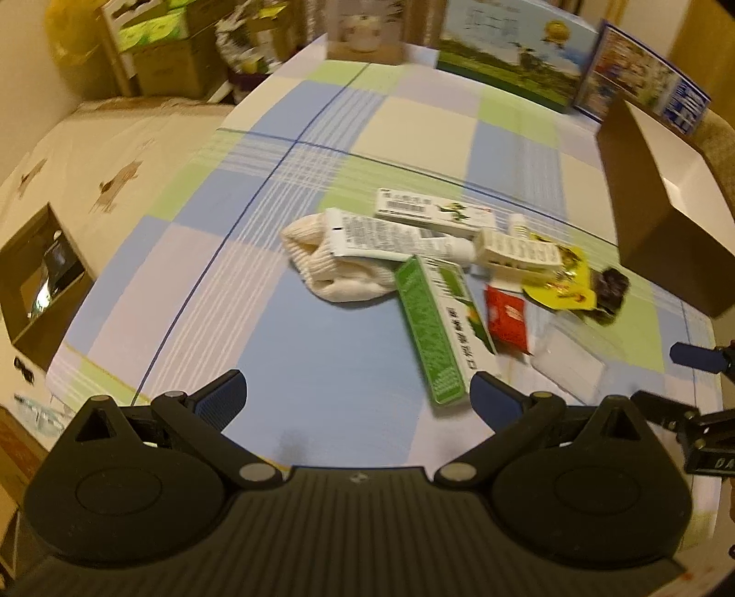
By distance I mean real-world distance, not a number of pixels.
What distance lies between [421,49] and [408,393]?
70.3 cm

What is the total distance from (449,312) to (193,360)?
0.209 metres

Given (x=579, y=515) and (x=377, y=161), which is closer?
(x=579, y=515)

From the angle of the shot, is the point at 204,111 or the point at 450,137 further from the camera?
the point at 204,111

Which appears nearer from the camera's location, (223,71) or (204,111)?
(204,111)

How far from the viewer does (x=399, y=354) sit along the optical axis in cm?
27.4

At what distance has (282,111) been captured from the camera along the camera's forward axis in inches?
17.48

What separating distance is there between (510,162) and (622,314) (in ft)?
0.831

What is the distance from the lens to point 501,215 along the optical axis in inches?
14.51

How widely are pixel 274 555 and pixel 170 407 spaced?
0.194ft

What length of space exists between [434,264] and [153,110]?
1.187 meters

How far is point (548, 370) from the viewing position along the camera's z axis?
0.273 m

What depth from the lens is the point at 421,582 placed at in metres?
0.035

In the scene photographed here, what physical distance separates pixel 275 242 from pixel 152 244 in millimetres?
139

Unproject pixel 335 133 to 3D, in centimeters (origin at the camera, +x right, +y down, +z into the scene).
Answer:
(-3.1, -20.9, 42.1)

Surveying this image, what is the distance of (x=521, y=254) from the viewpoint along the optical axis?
11.29 inches

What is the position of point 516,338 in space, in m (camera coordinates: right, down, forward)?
(0.131, 0.039, 0.264)

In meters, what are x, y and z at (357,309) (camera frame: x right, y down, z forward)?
(-0.001, 0.015, 0.293)

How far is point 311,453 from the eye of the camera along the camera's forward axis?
23.1cm

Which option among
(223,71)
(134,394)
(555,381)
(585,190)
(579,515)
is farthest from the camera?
(223,71)

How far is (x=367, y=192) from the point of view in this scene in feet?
1.212

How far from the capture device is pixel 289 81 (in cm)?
49.2

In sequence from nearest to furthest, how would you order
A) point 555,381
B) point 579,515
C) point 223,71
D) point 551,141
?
point 579,515, point 555,381, point 551,141, point 223,71
